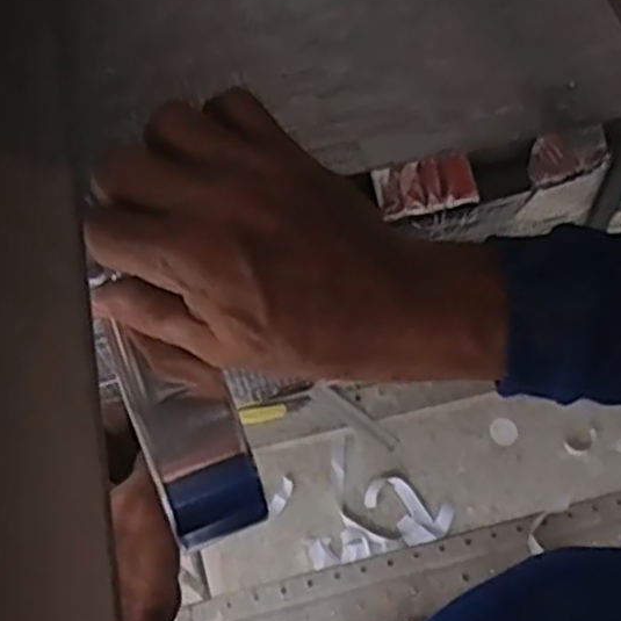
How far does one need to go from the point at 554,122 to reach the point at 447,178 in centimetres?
6.1

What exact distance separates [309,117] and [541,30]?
0.428ft

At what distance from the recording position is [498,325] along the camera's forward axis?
329mm

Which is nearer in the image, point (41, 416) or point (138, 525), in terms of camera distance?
point (41, 416)

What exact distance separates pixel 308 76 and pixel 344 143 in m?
0.048

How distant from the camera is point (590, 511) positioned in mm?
1517

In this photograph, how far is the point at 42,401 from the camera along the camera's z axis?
0.892ft

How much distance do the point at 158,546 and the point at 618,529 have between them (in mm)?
1331

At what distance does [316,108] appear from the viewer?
39.7 centimetres

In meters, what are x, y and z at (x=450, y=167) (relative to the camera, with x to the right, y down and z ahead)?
(0.066, -0.067, 0.383)

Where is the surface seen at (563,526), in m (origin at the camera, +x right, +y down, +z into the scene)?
(0.474, 0.405, 1.517)

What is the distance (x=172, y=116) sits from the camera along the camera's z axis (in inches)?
13.46

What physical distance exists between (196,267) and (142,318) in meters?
0.061

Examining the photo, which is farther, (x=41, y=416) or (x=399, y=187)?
(x=399, y=187)

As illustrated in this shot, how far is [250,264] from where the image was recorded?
0.312 metres

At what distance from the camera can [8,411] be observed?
0.267 m

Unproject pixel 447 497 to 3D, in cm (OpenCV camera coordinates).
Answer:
(46.3, 63.2, 273.8)

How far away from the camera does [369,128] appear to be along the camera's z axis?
38.8 centimetres

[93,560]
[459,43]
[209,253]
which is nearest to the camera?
[93,560]

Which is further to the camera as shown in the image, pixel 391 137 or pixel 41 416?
pixel 391 137

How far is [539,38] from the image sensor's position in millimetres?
416

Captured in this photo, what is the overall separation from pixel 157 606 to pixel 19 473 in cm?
18.0

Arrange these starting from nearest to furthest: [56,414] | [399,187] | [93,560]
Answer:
[93,560], [56,414], [399,187]
